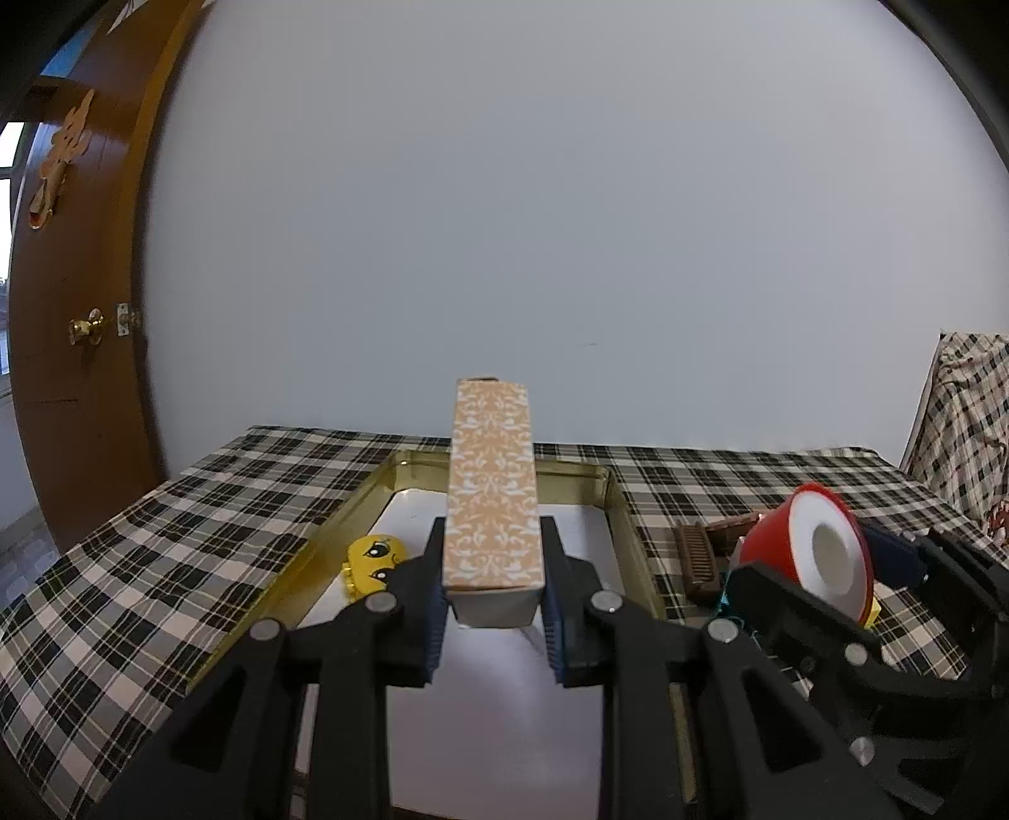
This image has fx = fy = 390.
If the arm picks up objects in order from the left of the image to the right, which does it grab first, the brown comb or the yellow face block at pixel (x=373, y=562)?
A) the yellow face block
B) the brown comb
A
After a 180-degree roll of the camera about its lens axis, is the brown comb pictured to the right or left of the yellow face block at pixel (x=373, y=562)?
A) right
B) left
B
